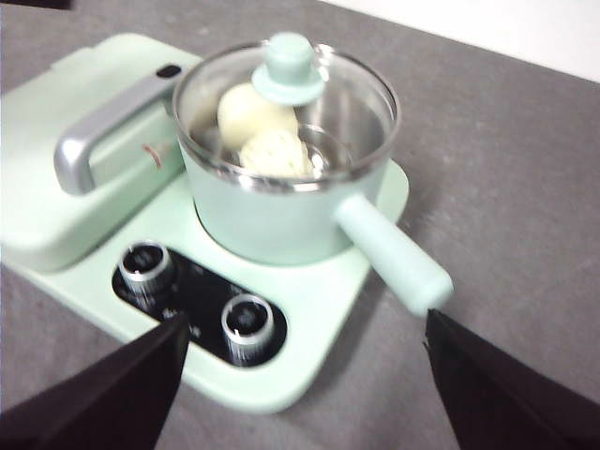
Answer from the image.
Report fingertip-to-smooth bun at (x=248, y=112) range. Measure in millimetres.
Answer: ~234 mm.
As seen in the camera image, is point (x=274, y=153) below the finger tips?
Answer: No.
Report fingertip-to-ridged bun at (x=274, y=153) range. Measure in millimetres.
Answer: ~193 mm.
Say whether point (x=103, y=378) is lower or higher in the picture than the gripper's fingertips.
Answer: Lower.
